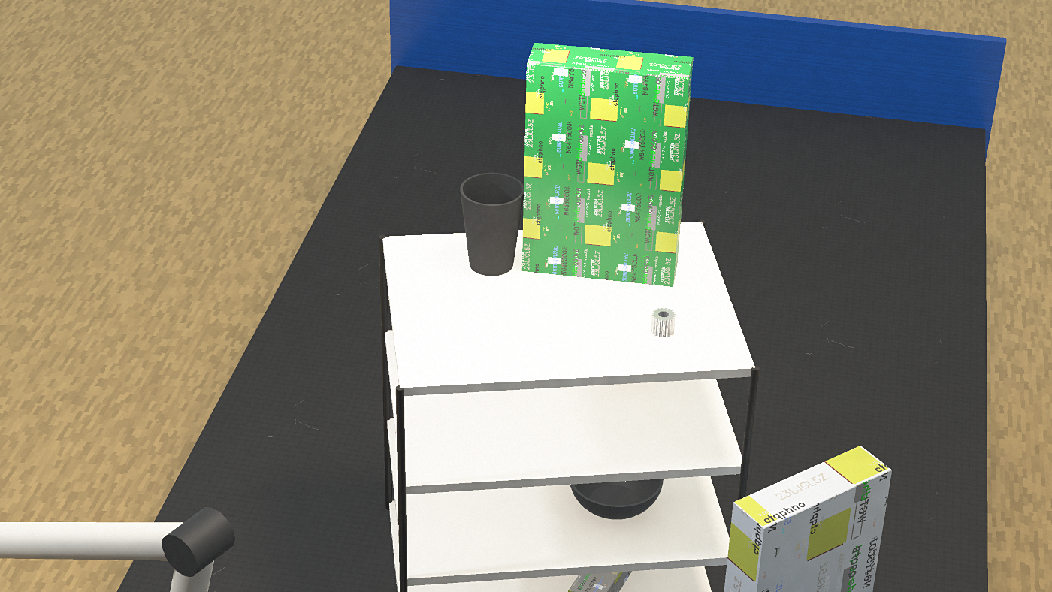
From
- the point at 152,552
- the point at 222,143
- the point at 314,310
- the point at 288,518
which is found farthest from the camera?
the point at 222,143

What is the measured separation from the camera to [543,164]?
2289 mm

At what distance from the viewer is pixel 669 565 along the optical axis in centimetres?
237.7

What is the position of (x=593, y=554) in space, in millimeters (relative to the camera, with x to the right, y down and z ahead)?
(81, 311, 2381)

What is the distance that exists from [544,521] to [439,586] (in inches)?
7.69

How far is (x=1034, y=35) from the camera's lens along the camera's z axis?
5.401m

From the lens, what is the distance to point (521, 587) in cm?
253.6

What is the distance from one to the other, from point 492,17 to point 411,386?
1.595 metres

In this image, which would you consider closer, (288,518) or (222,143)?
(288,518)

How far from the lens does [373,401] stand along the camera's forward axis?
9.432 ft

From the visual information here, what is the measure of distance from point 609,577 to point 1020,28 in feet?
11.070

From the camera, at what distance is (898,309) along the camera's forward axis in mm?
3101

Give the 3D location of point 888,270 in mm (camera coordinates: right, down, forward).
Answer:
(586, -42, 3193)

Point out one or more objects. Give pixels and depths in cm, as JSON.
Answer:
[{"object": "cup", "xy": [491, 221], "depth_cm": 231.3}]

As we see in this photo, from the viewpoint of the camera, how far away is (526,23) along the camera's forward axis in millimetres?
3646

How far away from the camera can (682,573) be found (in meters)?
2.564

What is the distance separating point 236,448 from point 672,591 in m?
0.663

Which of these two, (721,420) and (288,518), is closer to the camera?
(721,420)
